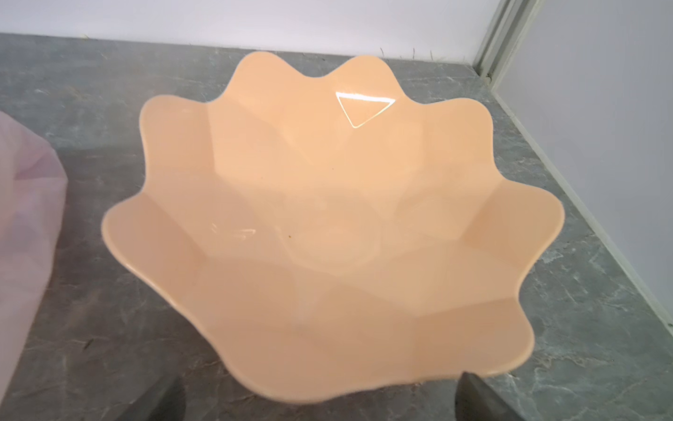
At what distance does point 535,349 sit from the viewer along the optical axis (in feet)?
0.67

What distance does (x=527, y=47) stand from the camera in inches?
16.66

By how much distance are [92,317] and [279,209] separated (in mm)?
127

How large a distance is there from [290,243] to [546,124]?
0.35 meters

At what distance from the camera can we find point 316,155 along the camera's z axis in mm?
234

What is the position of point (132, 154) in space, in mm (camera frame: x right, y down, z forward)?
(-170, -44, 252)

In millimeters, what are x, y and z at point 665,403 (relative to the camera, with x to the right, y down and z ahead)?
(191, 106, 197)

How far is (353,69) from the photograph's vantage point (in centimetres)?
21.7

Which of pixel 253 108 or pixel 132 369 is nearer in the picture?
pixel 132 369

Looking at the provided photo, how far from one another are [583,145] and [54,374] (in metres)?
0.47

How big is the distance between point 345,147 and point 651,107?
10.98 inches

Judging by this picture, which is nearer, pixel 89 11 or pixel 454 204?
pixel 454 204

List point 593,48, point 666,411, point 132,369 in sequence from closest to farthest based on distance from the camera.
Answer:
point 132,369 < point 666,411 < point 593,48

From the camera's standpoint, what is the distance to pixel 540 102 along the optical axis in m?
0.40

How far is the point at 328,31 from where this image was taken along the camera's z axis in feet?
1.34

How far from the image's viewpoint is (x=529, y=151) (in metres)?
0.33

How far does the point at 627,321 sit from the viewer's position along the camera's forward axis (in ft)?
0.75

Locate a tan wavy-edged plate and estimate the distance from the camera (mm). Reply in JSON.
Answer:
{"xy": [326, 232], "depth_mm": 223}
